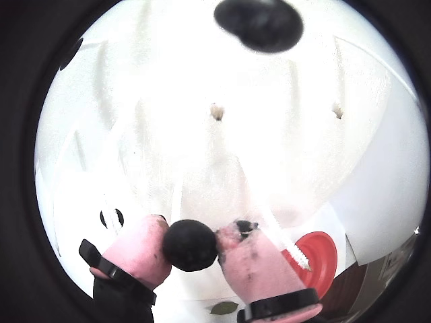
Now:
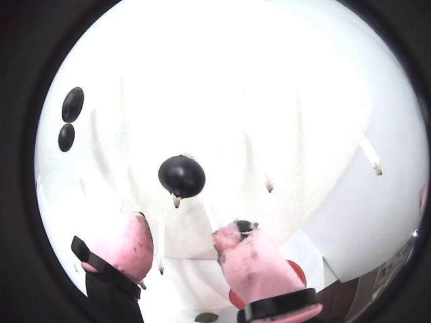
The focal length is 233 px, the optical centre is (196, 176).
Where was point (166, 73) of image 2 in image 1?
out of view
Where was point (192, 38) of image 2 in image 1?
out of view
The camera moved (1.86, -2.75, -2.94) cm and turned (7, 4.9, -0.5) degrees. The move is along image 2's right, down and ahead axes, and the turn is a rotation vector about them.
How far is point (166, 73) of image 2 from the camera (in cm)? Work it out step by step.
Match in image 1: out of view, so can't triangulate
Estimated depth ≈ 13.3 cm
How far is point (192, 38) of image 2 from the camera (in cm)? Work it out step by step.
Match in image 1: out of view, so can't triangulate
Estimated depth ≈ 13.3 cm
